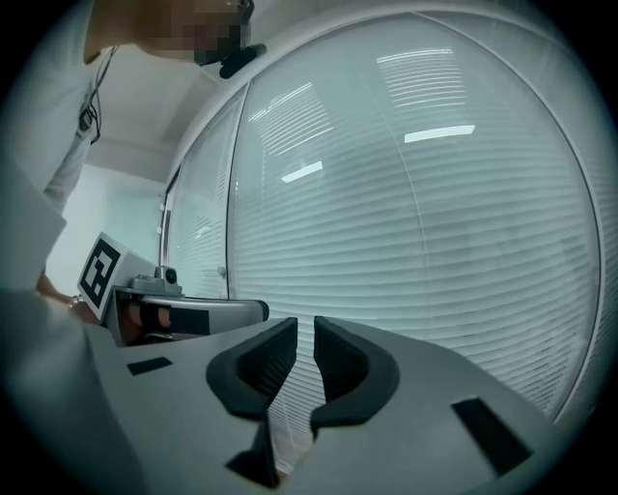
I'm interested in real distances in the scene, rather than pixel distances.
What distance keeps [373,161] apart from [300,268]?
28.5 centimetres

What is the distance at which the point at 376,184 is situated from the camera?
0.266m

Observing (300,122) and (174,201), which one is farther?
(174,201)

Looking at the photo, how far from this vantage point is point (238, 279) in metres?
0.439

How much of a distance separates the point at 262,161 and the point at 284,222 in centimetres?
25.1

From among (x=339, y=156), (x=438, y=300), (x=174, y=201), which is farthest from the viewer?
(x=174, y=201)

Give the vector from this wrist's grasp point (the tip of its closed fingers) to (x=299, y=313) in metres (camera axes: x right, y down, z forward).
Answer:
(-0.011, 0.114, 0.219)

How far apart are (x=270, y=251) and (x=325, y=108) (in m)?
0.451

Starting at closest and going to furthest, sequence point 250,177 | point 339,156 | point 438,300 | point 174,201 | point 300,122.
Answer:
point 438,300 → point 339,156 → point 300,122 → point 250,177 → point 174,201

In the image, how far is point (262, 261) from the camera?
0.395 metres

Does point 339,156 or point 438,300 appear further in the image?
point 339,156

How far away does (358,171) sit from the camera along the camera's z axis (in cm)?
28.4

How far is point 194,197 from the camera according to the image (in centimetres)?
74.2

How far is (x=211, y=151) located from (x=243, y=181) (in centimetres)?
55.5

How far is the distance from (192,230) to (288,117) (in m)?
0.738

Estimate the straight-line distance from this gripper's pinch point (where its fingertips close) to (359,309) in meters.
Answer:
0.208

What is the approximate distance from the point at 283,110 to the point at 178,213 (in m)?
1.068

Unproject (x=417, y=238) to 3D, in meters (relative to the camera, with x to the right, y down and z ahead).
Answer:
(0.197, -0.009, 0.223)

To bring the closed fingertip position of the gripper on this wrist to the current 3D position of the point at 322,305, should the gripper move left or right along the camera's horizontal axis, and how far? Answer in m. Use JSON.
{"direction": "right", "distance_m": 0.039}

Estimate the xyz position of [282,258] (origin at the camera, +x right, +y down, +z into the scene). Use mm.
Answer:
(-63, 38, 362)

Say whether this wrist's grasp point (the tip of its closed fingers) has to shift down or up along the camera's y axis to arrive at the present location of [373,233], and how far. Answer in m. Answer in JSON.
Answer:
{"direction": "up", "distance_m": 0.072}

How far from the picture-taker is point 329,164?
0.319m

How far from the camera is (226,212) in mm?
496

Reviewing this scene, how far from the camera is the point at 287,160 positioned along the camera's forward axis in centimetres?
38.6

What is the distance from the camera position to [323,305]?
11.84 inches

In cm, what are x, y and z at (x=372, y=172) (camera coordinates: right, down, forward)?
(13.5, -14.8, 27.0)
